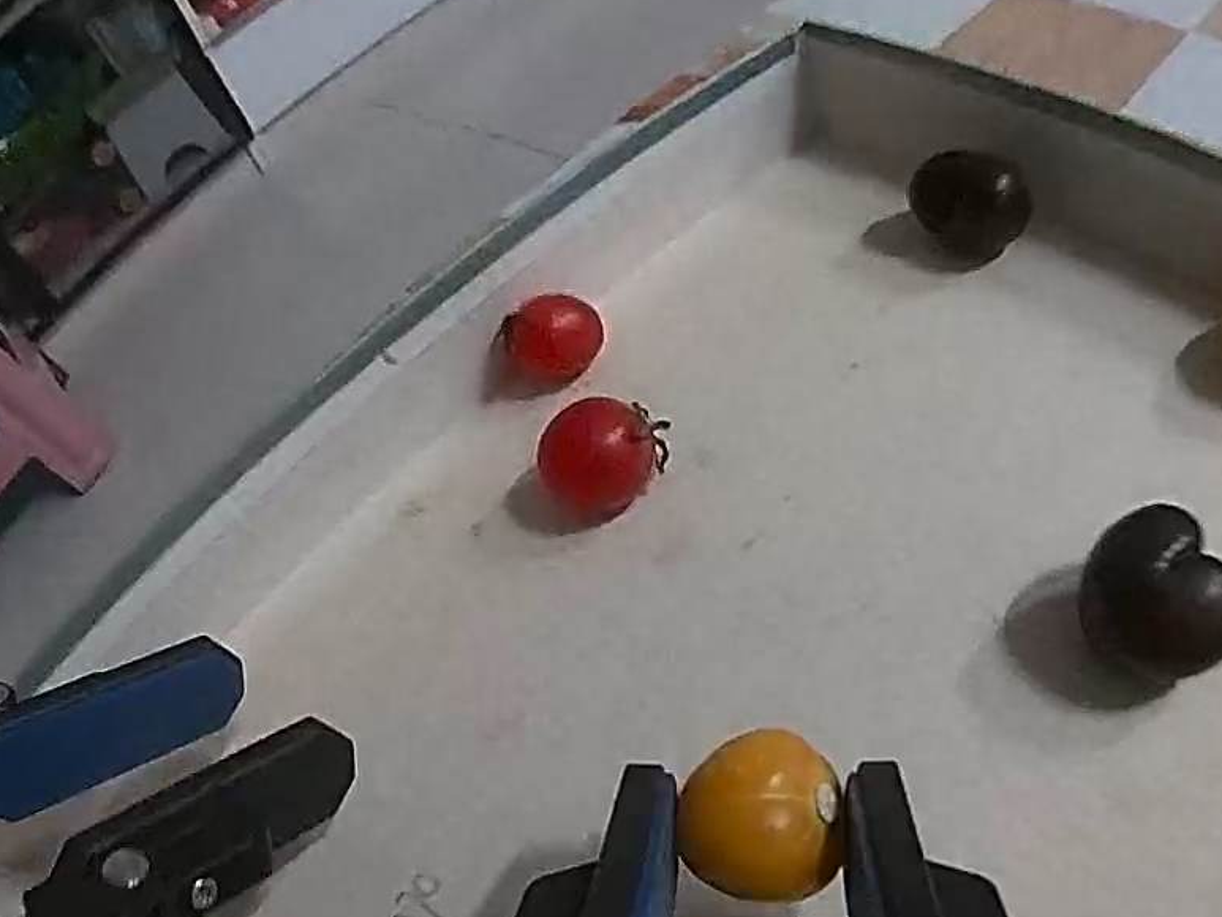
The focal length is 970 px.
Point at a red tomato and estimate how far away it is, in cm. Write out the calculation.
Pixel: (606, 454)
Opposite edges: (562, 504), (635, 404)
Size in the image = sqrt((635 - 562)^2 + (504 - 404)^2) = 124 px
Actual size: about 2.3 cm
Depth = focal length * actual size / size in the image = 970 * 2.3 / 124 = 18.0 cm
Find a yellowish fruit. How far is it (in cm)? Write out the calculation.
Pixel: (756, 818)
Opposite edges: (759, 729), (759, 900)
Size in the image = 900 - 729 = 171 px
Actual size: about 2.1 cm
Depth = focal length * actual size / size in the image = 970 * 2.1 / 171 = 11.9 cm
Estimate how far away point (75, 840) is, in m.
0.105
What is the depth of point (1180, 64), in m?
0.253
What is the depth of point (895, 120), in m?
0.228
